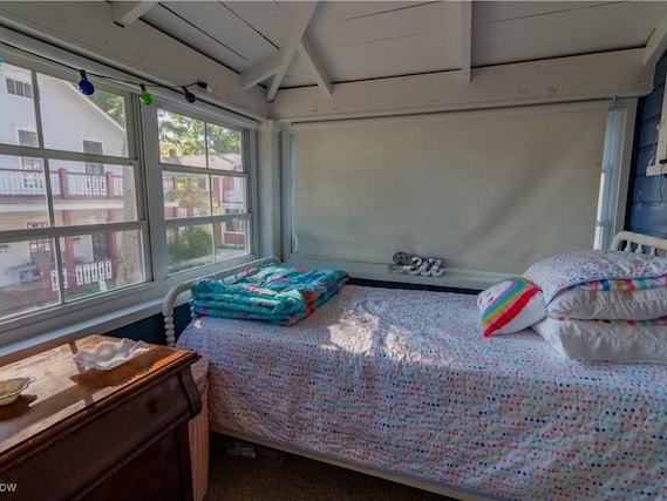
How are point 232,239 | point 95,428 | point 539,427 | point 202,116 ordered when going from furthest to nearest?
point 232,239 → point 202,116 → point 539,427 → point 95,428

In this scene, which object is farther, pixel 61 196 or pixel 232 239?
pixel 232 239

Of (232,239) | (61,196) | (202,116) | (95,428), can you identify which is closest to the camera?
(95,428)

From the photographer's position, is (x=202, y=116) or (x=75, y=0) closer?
(x=75, y=0)

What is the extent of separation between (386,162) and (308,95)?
2.34ft

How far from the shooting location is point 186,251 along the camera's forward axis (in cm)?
206

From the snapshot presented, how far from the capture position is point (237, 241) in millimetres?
2565

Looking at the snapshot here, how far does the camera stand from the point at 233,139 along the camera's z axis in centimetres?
245

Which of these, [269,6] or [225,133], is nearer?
[269,6]

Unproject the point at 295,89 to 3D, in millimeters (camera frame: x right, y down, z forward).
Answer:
(-267, -1136, 2472)

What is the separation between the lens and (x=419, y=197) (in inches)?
93.9

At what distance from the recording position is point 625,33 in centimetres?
174

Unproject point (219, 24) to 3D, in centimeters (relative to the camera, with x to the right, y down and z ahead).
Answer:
(-56, -111, 171)

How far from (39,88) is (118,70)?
32cm

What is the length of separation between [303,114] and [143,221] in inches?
52.1

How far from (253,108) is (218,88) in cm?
37

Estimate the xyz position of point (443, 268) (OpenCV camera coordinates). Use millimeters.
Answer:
(742, 119, 2378)

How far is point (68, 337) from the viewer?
1.34 metres

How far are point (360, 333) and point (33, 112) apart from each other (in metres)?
1.55

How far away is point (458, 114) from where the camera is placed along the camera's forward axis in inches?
87.3

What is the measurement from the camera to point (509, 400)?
1173mm

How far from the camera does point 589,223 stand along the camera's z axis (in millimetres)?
2056

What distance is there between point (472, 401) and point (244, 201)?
201cm
